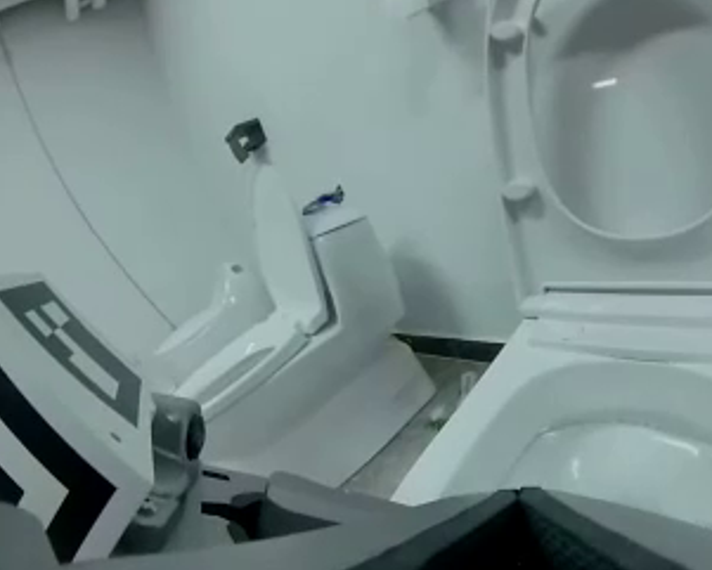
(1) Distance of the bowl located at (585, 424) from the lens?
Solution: about 360 mm
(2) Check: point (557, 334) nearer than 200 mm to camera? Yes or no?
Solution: no
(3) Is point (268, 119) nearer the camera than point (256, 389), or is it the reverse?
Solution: point (256, 389)
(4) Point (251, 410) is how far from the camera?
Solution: about 870 mm
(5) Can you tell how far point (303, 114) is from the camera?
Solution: about 1292 mm
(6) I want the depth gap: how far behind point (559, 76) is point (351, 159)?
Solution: about 829 mm
